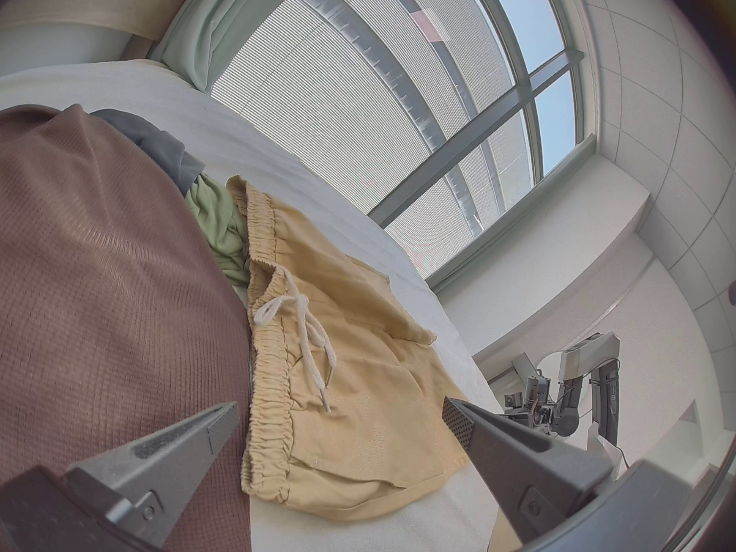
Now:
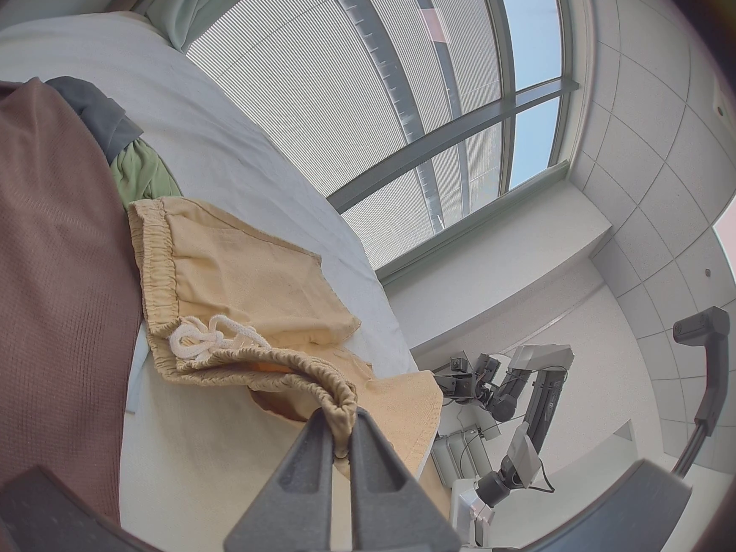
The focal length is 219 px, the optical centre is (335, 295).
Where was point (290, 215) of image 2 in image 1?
[346, 236]
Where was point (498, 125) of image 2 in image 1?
[519, 113]
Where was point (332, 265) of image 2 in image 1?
[393, 280]
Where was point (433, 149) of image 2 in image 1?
[461, 150]
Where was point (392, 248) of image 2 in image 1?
[437, 256]
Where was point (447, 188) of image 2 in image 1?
[477, 185]
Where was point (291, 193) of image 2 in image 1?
[339, 215]
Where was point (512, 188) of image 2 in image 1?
[546, 173]
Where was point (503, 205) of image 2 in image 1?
[541, 193]
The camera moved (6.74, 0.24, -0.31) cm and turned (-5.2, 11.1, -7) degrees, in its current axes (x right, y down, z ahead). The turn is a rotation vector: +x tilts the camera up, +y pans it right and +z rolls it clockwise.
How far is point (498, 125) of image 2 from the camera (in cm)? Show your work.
Same point in image 1: (519, 113)
Lens distortion: too large to triangulate
Depth ~ 122.1 cm
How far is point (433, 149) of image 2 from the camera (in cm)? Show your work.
Same point in image 1: (461, 150)
Lens distortion: too large to triangulate
Depth ~ 124.2 cm
